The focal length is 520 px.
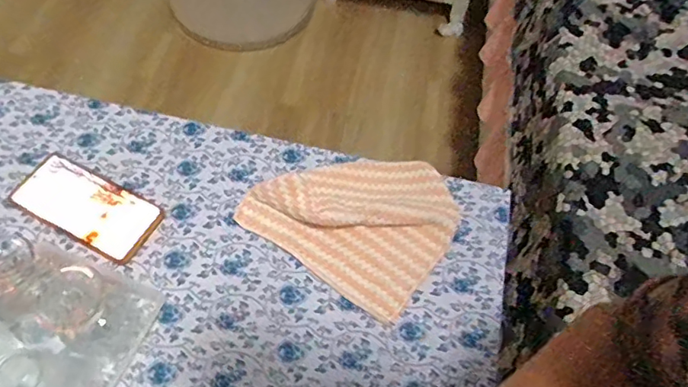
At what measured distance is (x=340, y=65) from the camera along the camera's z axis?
1.542m

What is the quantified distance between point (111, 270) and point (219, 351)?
0.487 ft

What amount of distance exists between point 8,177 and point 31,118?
90mm

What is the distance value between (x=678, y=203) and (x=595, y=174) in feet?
0.389

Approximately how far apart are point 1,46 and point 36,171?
1205 mm

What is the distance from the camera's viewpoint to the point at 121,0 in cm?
151.5

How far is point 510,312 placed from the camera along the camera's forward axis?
2.534 ft

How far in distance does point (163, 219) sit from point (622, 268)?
0.591m

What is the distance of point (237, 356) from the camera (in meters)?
0.530

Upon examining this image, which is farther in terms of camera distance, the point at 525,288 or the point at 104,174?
the point at 525,288

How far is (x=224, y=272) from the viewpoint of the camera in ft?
1.886

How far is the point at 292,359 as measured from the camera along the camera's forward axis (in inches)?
20.97

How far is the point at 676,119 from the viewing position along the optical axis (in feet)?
2.732

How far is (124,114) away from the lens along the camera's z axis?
67.4 centimetres

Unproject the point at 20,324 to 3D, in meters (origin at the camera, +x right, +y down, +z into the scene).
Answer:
(-0.303, 0.123, 0.488)

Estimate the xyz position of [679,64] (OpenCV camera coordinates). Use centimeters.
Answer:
(57.5, -22.1, 89.6)

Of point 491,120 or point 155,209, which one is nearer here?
point 155,209

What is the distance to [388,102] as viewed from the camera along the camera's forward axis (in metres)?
1.571

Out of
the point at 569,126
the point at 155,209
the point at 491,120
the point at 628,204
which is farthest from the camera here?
the point at 491,120

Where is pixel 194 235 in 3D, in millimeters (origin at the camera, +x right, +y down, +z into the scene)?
(-170, 48, 595)

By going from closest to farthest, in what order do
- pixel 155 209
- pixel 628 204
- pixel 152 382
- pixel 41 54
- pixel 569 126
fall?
pixel 152 382, pixel 155 209, pixel 628 204, pixel 569 126, pixel 41 54

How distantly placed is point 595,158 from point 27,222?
0.763 metres

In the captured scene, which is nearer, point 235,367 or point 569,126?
point 235,367
